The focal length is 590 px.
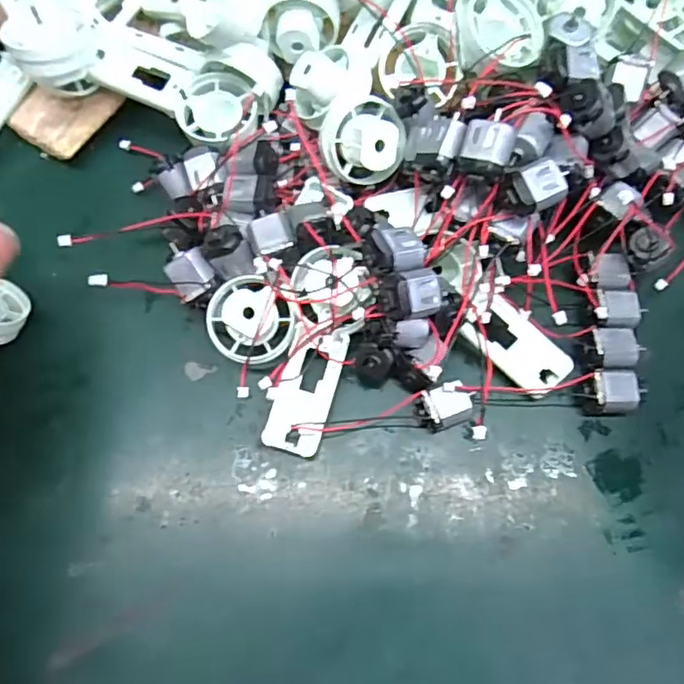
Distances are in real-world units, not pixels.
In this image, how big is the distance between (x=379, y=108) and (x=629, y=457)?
0.199m

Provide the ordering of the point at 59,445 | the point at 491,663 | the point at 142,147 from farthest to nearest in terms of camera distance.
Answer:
the point at 142,147, the point at 59,445, the point at 491,663

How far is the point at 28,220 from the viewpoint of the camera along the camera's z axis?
12.33 inches

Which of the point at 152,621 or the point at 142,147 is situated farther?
the point at 142,147

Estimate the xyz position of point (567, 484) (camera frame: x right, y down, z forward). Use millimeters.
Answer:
(101, 64, 266)

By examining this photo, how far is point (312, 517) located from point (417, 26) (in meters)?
0.237

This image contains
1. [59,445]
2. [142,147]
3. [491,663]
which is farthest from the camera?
[142,147]

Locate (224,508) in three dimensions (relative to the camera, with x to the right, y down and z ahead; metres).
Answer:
(-0.053, 0.075, 0.266)

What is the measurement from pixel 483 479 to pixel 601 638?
0.079m

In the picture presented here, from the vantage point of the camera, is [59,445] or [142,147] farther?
[142,147]

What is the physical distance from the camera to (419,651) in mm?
246

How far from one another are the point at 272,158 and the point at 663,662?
0.923ft

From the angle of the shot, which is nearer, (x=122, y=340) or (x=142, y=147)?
(x=122, y=340)

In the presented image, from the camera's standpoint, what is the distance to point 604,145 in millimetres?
261

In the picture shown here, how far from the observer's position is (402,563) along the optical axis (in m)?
0.258

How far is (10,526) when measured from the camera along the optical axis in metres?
0.263

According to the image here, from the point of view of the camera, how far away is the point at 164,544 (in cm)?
26.2

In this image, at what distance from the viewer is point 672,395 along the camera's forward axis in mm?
276

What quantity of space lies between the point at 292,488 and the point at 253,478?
0.019 m

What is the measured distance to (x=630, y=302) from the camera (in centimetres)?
27.9

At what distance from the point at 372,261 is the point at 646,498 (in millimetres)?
159

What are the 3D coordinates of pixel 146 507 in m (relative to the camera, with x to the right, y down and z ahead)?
(-0.088, 0.075, 0.267)

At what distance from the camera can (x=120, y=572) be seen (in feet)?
0.846
